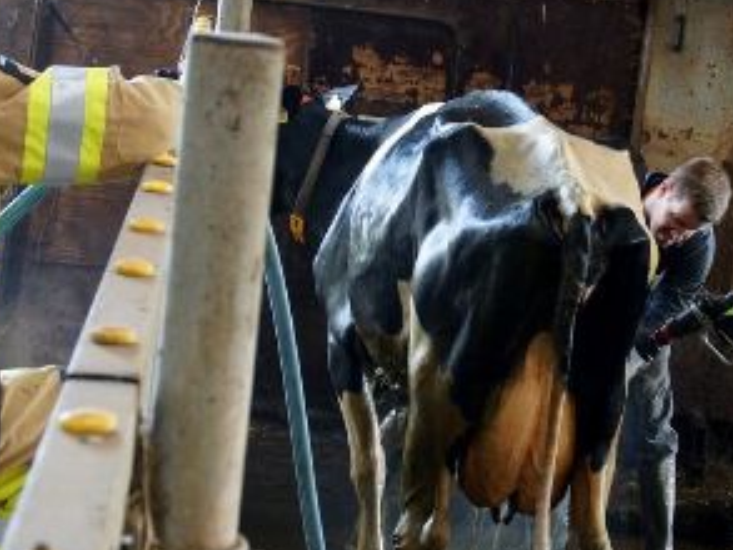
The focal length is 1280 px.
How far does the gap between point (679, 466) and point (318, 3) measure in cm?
297

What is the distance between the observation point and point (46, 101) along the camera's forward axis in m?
2.43

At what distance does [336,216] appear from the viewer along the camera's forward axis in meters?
5.12

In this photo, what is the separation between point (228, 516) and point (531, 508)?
2.37 metres

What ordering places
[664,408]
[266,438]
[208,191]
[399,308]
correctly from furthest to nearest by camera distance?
1. [266,438]
2. [664,408]
3. [399,308]
4. [208,191]

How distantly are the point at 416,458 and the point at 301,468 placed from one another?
166 centimetres

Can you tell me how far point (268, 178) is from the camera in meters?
1.54

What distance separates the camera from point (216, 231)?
1.49m

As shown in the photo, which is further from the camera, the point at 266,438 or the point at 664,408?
the point at 266,438

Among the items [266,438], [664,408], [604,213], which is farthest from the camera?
[266,438]

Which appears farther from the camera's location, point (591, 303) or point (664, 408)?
point (664, 408)

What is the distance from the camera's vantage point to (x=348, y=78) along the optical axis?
662cm

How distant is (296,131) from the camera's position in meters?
5.59

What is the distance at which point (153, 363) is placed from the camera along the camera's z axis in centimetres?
183

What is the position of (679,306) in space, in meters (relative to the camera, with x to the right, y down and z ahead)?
(1.15, 0.12, 4.65)

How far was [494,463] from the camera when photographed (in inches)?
150

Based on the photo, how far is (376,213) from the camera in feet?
15.0

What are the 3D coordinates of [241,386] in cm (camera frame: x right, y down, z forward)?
(-15, 13, 154)

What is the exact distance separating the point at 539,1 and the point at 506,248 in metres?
3.24

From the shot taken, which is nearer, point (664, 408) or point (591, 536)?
point (591, 536)

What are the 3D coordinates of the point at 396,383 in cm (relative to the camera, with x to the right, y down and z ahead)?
(11, 39, 464)

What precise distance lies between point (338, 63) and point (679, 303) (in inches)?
104

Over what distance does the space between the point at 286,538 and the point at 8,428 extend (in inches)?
112
